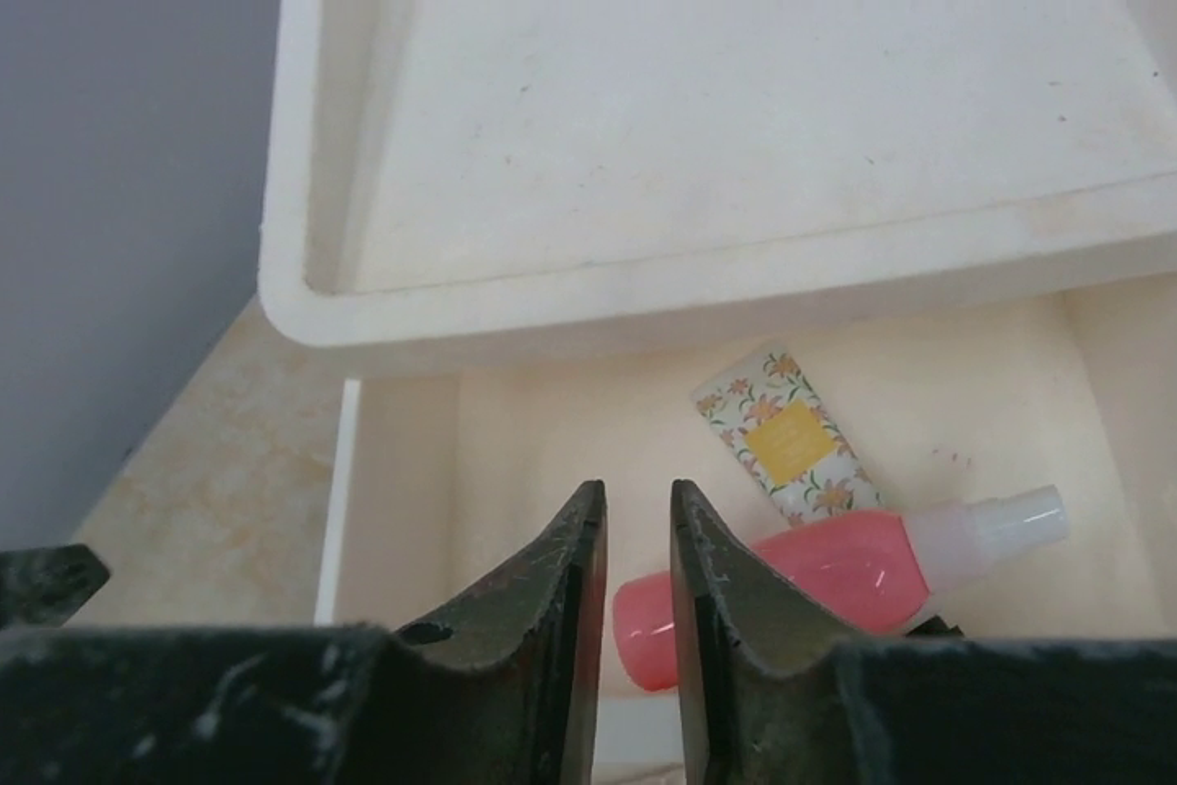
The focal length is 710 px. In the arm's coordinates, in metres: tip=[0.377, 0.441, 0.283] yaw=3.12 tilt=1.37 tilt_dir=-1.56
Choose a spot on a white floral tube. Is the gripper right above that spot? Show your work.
White floral tube: pixel (760, 408)
Going straight down, the gripper lands at: (651, 518)
Error right in the image ≈ 0.028 m
Error up in the image ≈ 0.061 m
Image right, in the arm's axes = (cos(yaw), sin(yaw)) = (cos(3.12), sin(3.12)) = (-1.000, 0.022)
Image up, in the arm's axes = (-sin(yaw), cos(yaw)) = (-0.022, -1.000)
Move = error right * image right + error up * image up = 0.028 * (-1.000, 0.022) + 0.061 * (-0.022, -1.000) = (-0.029, -0.060) m
New position = tip + move = (0.377, 0.441) + (-0.029, -0.060) = (0.348, 0.381) m
Distance to move = sqrt((-0.029)^2 + (-0.060)^2) = 0.067 m
Lined up (within 0.02 m)? 0.067 >= 0.02, so no
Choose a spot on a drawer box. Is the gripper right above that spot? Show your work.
Drawer box: pixel (1083, 391)
Going straight down, the gripper lands at: (651, 518)
Error right in the image ≈ 0.136 m
Error up in the image ≈ 0.062 m
Image right, in the arm's axes = (cos(yaw), sin(yaw)) = (cos(3.12), sin(3.12)) = (-1.000, 0.022)
Image up, in the arm's axes = (-sin(yaw), cos(yaw)) = (-0.022, -1.000)
Move = error right * image right + error up * image up = 0.136 * (-1.000, 0.022) + 0.062 * (-0.022, -1.000) = (-0.137, -0.059) m
New position = tip + move = (0.377, 0.441) + (-0.137, -0.059) = (0.240, 0.382) m
Distance to move = sqrt((-0.137)^2 + (-0.059)^2) = 0.149 m
Lined up (within 0.02 m)? 0.149 >= 0.02, so no
